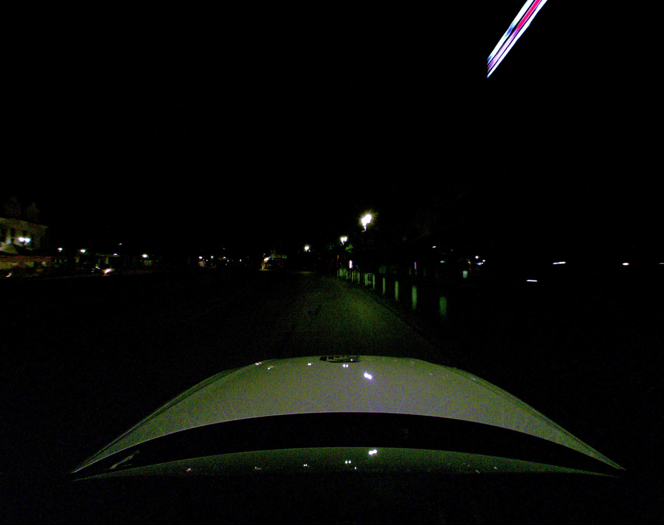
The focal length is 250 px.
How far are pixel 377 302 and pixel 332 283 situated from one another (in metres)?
9.06

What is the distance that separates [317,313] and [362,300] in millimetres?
3128

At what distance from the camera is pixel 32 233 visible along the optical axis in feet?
120

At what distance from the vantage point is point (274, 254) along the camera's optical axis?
70954 millimetres

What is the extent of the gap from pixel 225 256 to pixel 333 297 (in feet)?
204

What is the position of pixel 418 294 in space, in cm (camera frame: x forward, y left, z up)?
(1136, -374, -149)

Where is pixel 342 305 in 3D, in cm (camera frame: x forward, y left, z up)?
(927, -21, -164)

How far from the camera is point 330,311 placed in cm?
817

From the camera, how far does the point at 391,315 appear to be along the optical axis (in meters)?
7.30

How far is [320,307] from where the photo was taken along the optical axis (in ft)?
28.9

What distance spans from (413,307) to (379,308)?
135 cm

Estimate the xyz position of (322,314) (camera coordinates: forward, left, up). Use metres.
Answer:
(7.68, 0.43, -1.62)

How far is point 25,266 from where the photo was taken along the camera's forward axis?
83.4 ft

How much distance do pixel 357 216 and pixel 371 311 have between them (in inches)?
1041

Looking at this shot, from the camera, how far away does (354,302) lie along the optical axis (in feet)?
32.8

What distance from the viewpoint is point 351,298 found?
35.6 ft

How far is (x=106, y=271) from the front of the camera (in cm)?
4992
